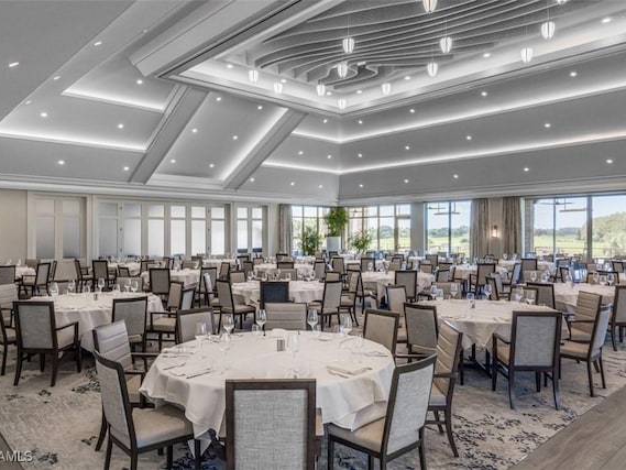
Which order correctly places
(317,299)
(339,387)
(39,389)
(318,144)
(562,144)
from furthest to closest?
1. (318,144)
2. (562,144)
3. (317,299)
4. (39,389)
5. (339,387)

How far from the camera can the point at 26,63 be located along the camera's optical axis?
5.16 m

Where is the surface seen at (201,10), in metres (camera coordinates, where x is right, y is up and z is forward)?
(-1.83, 3.69, 7.39)

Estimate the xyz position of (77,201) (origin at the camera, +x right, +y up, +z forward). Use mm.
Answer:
(-7722, 1082, 14691)

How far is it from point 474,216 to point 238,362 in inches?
611

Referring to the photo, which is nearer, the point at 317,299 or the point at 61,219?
the point at 317,299

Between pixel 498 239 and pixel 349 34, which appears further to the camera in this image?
pixel 498 239

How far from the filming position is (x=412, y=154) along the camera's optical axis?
51.5 ft

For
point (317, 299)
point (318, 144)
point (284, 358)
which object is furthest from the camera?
point (318, 144)

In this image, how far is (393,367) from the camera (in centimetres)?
331

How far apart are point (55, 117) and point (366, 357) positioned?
10.6m

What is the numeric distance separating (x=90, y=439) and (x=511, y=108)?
1213 centimetres

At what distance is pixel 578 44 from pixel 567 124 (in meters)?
2.93

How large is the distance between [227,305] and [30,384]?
302cm

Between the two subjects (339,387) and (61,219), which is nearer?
(339,387)

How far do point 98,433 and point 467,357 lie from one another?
15.5 ft

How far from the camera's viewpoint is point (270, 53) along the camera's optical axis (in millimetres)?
9953

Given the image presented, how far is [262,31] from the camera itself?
6810 millimetres

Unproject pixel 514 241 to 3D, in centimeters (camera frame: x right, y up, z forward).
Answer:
(711, -23, 1597)

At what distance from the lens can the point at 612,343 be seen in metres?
7.11

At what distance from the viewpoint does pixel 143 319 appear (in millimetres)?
5587

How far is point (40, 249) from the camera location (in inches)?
554

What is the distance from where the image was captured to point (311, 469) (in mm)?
2328
